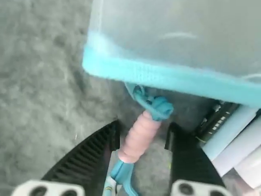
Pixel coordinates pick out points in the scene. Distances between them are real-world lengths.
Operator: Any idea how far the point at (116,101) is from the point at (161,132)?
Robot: 3.6 centimetres
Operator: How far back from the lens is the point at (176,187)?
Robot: 7.3 centimetres
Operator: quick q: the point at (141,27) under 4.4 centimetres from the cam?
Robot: no
